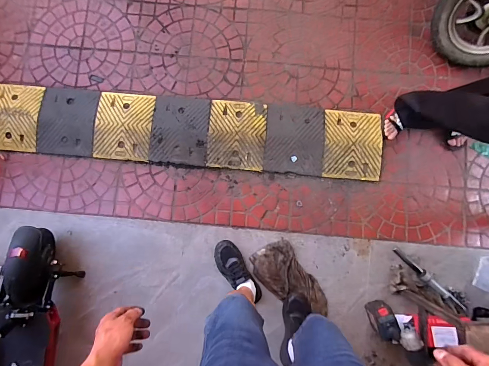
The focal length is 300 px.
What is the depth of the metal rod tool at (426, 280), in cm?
119.0
